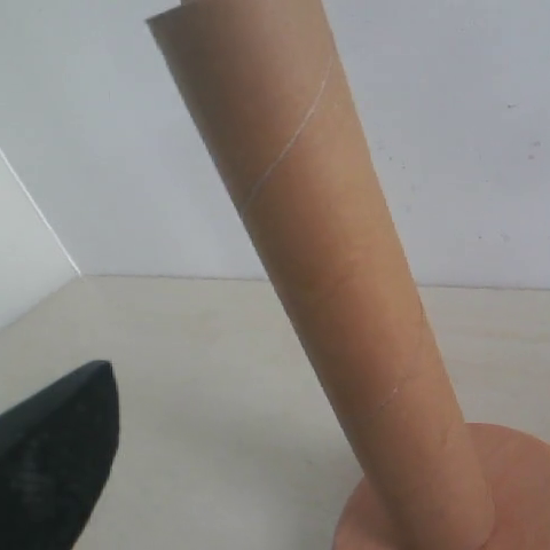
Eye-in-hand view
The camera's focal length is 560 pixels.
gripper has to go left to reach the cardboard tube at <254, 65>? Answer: yes
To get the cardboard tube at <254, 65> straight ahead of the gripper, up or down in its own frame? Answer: up
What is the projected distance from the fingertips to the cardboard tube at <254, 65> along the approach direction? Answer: about 55 millimeters
